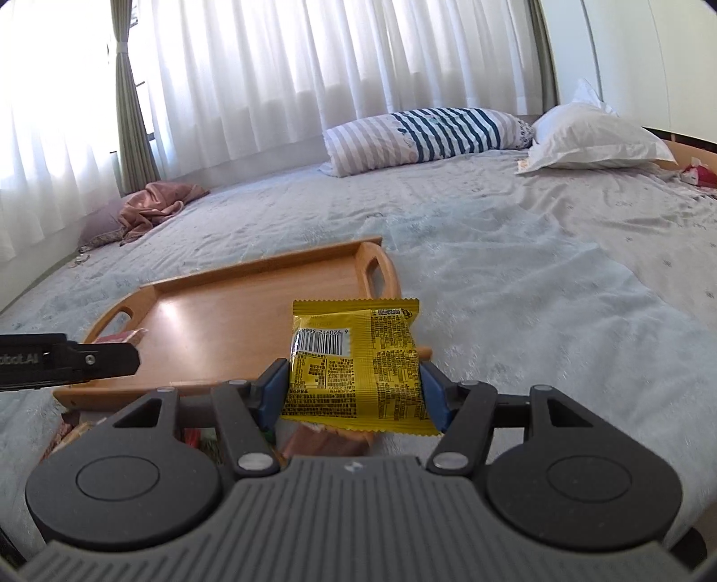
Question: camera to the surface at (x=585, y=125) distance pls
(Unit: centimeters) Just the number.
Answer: 70.5

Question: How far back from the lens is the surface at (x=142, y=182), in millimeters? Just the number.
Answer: 1466

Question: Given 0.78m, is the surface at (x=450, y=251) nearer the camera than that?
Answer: Yes.

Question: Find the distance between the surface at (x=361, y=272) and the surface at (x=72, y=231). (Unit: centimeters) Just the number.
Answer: 147.5

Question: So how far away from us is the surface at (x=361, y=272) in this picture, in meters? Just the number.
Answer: 0.386

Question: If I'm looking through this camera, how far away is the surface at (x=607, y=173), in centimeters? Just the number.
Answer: 71.2

